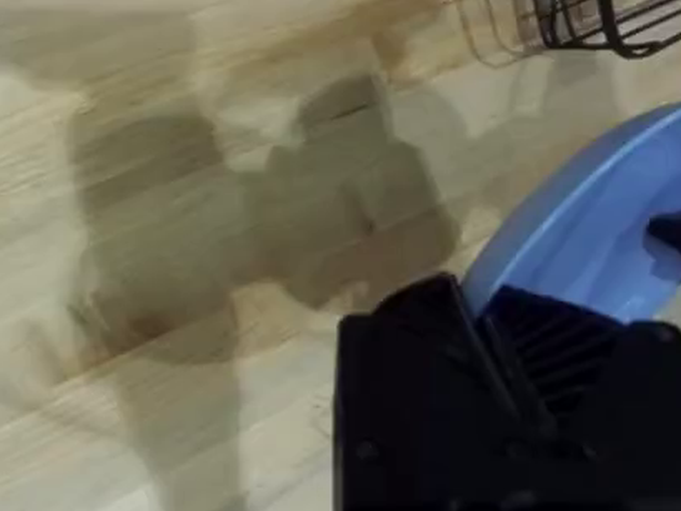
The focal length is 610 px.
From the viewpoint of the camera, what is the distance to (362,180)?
443mm

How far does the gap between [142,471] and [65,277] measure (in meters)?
0.143

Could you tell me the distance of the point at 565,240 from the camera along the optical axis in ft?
0.718

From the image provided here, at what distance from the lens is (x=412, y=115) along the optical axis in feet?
1.481

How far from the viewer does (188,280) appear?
15.76 inches

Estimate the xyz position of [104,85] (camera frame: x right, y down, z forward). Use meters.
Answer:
(-0.141, -0.102, 0.358)

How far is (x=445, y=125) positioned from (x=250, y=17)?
0.549 feet

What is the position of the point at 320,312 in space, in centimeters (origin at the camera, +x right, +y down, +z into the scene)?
(-1.5, 4.2, 44.6)

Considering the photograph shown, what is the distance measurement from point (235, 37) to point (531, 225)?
0.894ft

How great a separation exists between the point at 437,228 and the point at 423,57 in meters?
0.130

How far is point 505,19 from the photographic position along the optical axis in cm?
47.3

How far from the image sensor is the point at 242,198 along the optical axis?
1.332 ft

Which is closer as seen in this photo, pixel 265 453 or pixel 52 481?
pixel 52 481

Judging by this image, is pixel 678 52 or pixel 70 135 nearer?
pixel 70 135

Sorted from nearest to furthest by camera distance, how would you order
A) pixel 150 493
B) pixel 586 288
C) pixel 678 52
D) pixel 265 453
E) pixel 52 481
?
pixel 586 288, pixel 52 481, pixel 150 493, pixel 265 453, pixel 678 52

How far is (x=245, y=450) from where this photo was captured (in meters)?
0.439

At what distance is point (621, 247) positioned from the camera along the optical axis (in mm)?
244

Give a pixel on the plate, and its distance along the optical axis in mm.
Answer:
(623, 215), 230 mm
